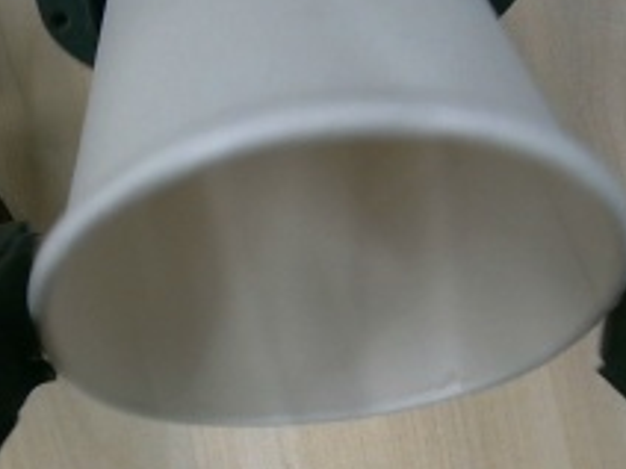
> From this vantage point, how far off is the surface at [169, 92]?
approximately 6.4 centimetres
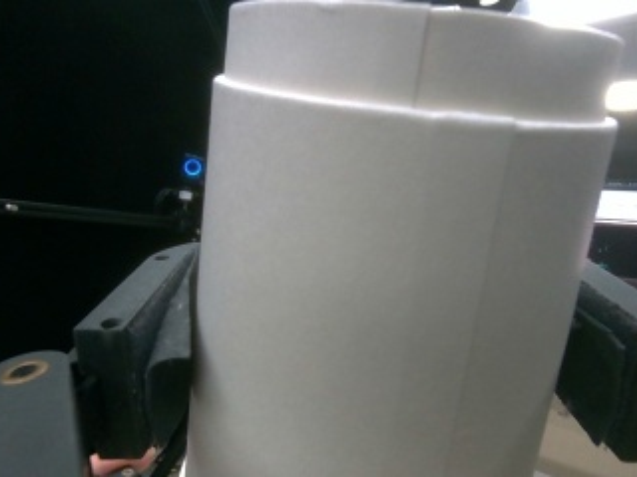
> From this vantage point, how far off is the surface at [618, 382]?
approximately 7.0 centimetres
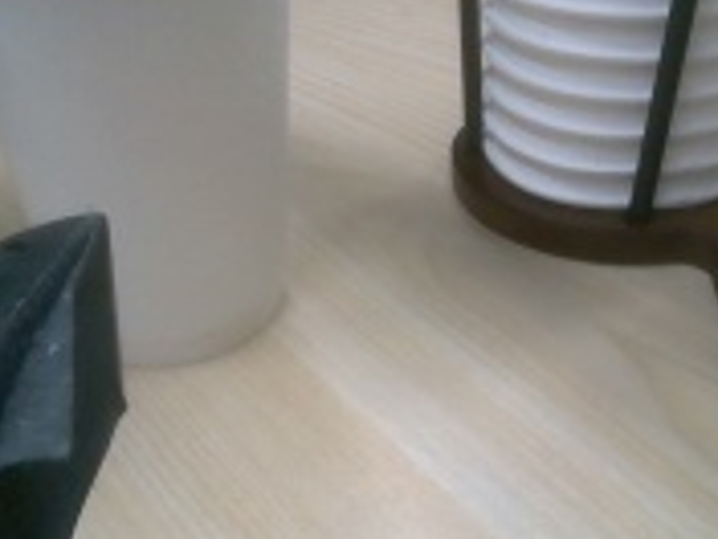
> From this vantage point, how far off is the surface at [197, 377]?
approximately 22.7 centimetres
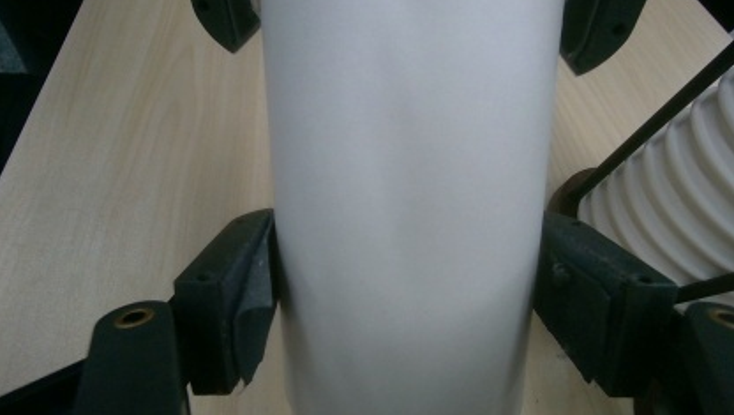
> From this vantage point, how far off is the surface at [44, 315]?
approximately 14.7 centimetres
